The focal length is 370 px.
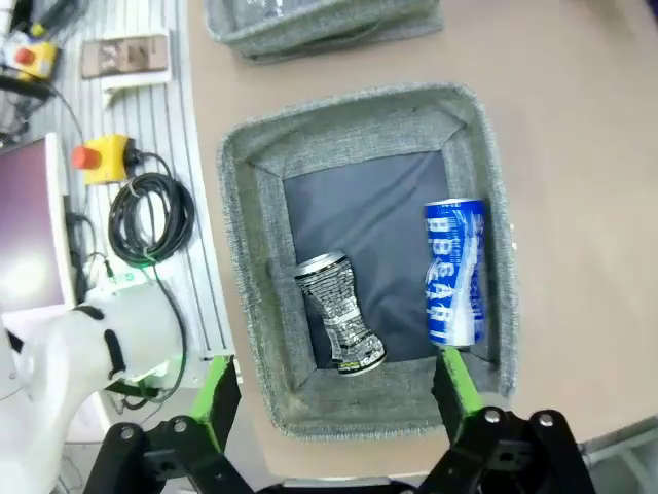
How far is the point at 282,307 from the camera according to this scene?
36.4 cm

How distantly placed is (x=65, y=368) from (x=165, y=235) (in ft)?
0.837

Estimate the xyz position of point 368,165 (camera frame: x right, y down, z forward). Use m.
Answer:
(0.037, -0.087, 0.347)

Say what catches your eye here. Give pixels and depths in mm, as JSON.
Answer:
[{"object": "silver can", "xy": [341, 314], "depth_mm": 329}, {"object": "blue can", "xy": [453, 270], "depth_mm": 297}]

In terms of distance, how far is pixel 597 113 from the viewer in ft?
0.978

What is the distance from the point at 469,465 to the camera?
7.4 centimetres

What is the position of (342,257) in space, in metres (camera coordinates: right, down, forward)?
(0.012, 0.002, 0.328)

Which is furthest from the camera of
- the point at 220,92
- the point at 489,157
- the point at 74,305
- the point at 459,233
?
the point at 74,305

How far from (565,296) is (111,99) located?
749 millimetres

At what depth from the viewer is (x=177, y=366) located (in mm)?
568

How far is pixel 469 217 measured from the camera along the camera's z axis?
286 mm

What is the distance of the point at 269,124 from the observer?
0.289 m

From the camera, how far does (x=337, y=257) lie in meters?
0.325

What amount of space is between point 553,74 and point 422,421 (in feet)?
1.205

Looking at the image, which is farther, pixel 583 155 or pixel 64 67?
pixel 64 67

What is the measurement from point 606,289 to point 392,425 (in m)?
0.265

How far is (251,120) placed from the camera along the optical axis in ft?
0.923

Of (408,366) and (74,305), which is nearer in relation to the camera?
(408,366)
